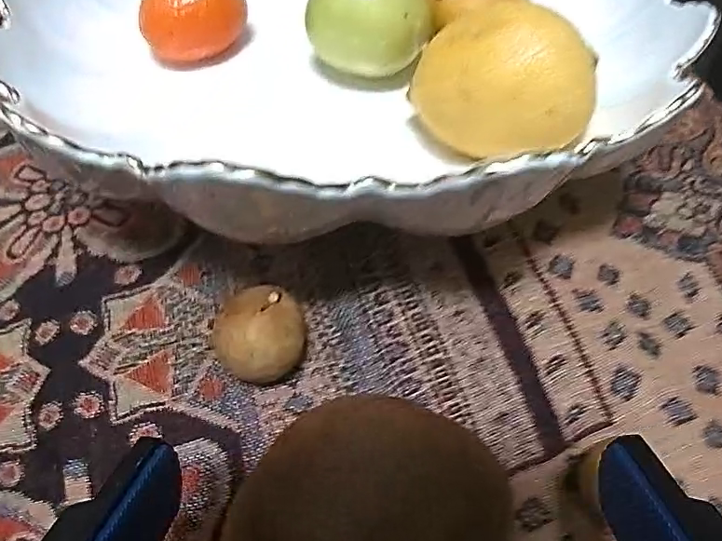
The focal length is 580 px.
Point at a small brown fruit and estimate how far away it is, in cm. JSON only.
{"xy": [257, 334], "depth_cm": 14.5}
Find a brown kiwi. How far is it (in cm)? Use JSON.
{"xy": [367, 534], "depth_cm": 9.6}
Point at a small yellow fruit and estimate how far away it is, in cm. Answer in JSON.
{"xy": [581, 474], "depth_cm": 14.0}
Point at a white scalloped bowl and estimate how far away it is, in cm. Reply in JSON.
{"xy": [288, 185], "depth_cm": 11.3}
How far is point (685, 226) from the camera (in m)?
0.20
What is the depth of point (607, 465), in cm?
10.6
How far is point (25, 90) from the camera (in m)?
0.16
